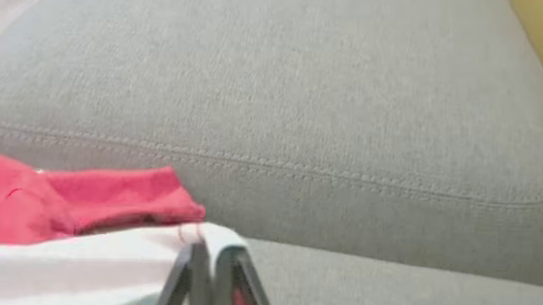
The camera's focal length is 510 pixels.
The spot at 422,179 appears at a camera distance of 37.5 centimeters.
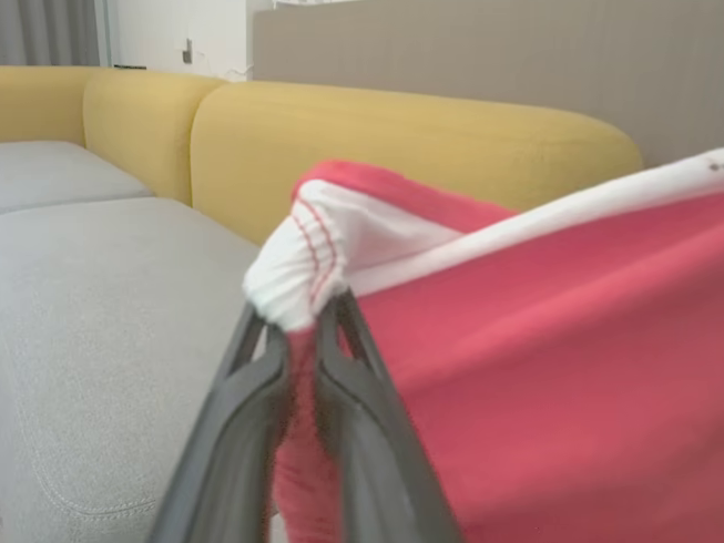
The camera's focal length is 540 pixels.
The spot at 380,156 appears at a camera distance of 91.9 centimeters.
